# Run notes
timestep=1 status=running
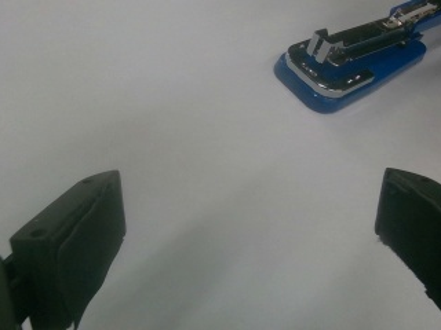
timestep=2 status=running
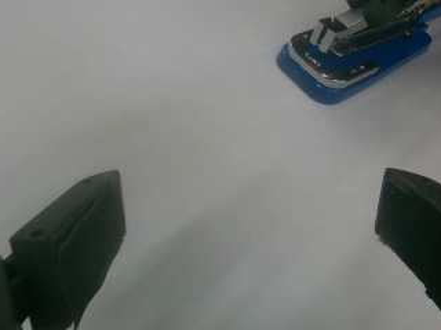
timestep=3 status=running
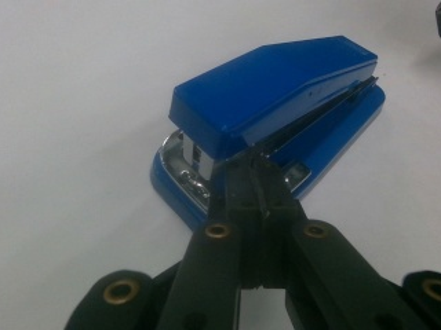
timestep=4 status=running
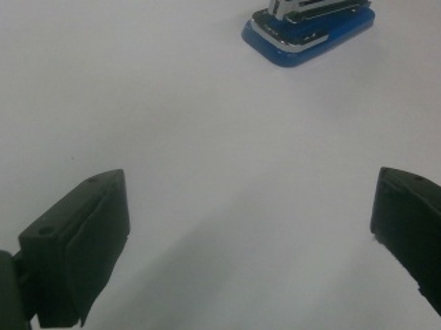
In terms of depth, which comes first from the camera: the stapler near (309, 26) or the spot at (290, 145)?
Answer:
That would be the spot at (290, 145).
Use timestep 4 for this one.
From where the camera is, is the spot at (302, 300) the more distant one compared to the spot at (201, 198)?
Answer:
no
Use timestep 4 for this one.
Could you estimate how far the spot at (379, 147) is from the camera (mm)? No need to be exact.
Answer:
Roughly 196mm.
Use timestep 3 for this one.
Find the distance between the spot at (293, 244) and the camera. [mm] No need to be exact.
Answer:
Around 68mm.
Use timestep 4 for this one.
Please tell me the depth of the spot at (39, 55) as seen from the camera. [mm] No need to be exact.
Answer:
Looks like 209mm.
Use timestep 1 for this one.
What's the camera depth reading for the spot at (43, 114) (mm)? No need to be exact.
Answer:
The depth is 176mm.
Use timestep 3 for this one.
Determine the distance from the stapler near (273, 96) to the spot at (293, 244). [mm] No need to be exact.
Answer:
That's roughly 46mm.
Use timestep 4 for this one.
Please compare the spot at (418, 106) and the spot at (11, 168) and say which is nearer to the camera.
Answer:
The spot at (11, 168), I think.
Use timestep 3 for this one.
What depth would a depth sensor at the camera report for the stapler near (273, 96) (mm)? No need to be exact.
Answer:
92mm from the camera.
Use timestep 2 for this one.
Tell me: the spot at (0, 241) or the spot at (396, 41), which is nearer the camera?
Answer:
The spot at (0, 241).
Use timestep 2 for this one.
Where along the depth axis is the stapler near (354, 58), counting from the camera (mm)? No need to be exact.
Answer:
Approximately 203mm.
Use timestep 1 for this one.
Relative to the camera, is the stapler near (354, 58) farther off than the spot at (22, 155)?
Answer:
yes
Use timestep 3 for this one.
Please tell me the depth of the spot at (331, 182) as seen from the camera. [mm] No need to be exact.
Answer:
I'd estimate 144mm.
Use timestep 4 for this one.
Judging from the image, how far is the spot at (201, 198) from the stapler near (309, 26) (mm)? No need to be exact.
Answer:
I'd say 172mm.
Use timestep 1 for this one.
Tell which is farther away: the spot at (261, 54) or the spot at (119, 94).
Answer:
The spot at (261, 54).
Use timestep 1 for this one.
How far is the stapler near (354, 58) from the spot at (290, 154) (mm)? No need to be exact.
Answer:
Best guess: 85mm.
